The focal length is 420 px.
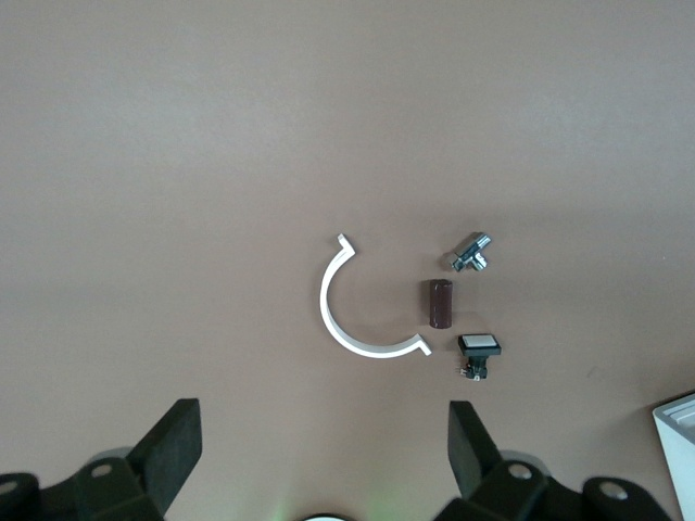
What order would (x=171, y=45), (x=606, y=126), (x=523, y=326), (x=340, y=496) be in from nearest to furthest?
(x=171, y=45) < (x=606, y=126) < (x=523, y=326) < (x=340, y=496)

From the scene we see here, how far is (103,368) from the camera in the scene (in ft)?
1.926

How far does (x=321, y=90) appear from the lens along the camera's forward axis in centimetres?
50.7

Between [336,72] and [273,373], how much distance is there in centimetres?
40.6

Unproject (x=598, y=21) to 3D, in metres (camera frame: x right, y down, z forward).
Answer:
(0.293, -0.289, 0.494)

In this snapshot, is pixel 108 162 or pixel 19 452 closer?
pixel 108 162

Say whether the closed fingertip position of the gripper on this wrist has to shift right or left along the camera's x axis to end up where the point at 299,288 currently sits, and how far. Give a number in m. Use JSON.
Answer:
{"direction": "left", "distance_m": 0.059}

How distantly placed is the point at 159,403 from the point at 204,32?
49.7 cm

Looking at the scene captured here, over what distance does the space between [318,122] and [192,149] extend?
0.160m

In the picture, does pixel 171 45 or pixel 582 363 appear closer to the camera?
pixel 171 45

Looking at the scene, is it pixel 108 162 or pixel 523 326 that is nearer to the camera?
pixel 108 162

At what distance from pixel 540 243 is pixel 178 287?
48.5 centimetres

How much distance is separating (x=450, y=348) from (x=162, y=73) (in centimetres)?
51.1

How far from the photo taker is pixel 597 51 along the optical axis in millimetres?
502

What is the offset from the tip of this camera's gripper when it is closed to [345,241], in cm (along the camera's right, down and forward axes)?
(0.4, -9.3, 37.5)

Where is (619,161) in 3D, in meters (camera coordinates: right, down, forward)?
(0.343, -0.133, 0.533)

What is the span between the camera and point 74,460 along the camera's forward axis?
0.621 meters

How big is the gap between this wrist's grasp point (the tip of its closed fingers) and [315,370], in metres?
0.440

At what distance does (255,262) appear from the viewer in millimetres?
555

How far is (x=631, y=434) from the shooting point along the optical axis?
2.065ft

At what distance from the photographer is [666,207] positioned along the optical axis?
549mm

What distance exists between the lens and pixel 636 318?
0.585 m

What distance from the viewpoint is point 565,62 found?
0.504m

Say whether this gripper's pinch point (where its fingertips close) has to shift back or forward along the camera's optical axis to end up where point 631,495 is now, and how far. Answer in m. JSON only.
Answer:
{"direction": "back", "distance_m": 0.070}

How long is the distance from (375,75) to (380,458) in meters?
0.534

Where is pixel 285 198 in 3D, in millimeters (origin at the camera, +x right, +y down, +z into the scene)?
(-84, -85, 536)

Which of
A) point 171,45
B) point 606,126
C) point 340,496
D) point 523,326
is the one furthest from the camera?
point 340,496
